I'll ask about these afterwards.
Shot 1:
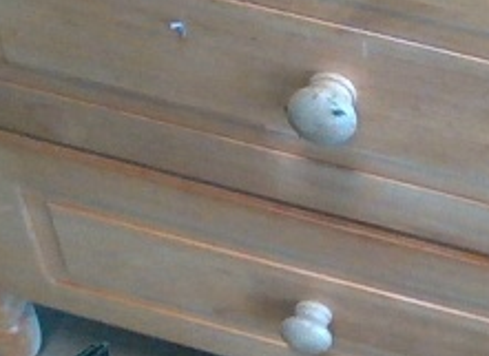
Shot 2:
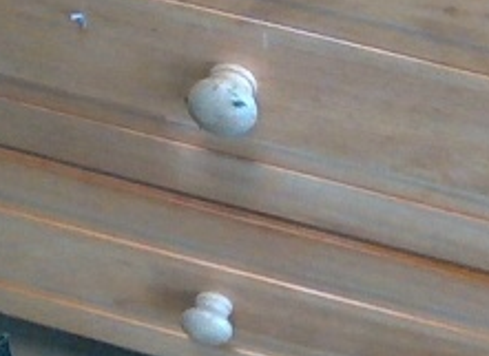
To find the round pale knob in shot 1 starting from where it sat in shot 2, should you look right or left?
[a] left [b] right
[b]

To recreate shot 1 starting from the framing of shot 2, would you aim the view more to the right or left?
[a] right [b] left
[b]

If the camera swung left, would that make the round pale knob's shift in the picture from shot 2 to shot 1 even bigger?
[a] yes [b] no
[a]

